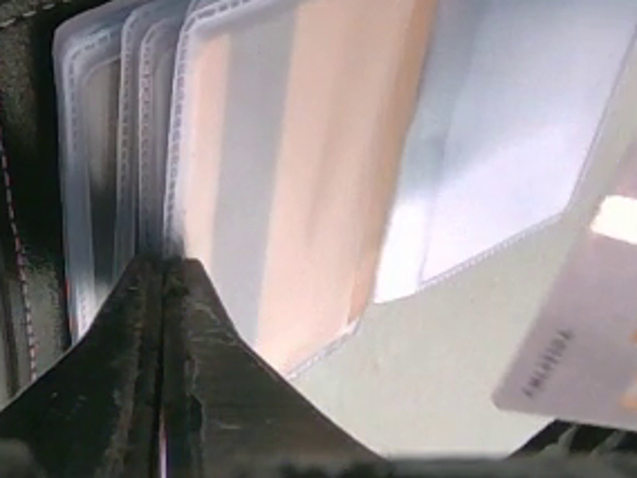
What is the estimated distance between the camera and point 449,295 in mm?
268

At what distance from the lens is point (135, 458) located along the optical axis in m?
0.076

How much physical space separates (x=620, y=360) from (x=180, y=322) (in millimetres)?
112

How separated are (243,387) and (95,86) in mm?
49

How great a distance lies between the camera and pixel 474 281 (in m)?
0.274

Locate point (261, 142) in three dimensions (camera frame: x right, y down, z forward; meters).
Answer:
(-0.009, -0.015, 0.145)

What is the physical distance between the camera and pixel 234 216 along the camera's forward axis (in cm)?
14.9

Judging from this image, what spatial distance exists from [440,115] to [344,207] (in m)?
0.025

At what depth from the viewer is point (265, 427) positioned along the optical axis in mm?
85

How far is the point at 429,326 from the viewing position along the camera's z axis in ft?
0.889

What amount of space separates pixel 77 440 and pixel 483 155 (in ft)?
0.448

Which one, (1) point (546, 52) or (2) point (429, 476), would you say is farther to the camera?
(1) point (546, 52)

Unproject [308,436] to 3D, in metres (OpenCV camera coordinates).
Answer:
(-0.001, 0.017, 0.085)

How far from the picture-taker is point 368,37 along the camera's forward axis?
151 mm

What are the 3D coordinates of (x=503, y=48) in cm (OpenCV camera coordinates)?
(3.3, -3.5, 18.1)

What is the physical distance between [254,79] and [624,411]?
110 mm

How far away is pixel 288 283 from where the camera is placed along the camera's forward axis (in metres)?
0.174

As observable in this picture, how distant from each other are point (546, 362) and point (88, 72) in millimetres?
118

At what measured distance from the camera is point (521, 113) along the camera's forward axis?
201mm
